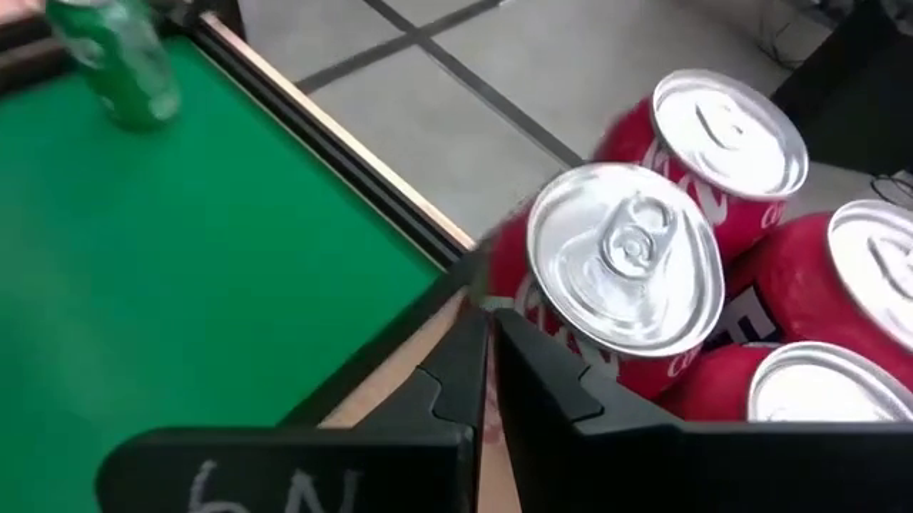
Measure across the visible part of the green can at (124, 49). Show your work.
True span: about 6.2 cm
Edges: (86, 74), (153, 31)
Apparent span = sqrt((153 - 86)^2 + (74 - 31)^2) = 80 px
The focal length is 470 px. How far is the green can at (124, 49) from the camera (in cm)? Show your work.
Distance = focal length * true span / apparent span = 470 * 6.2 / 80 = 36.4 cm
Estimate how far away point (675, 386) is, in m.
0.120
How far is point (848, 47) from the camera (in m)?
1.621
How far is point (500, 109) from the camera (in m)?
1.740
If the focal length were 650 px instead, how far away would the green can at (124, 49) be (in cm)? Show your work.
Distance = focal length * true span / apparent span = 650 * 6.2 / 80 = 50.4 cm
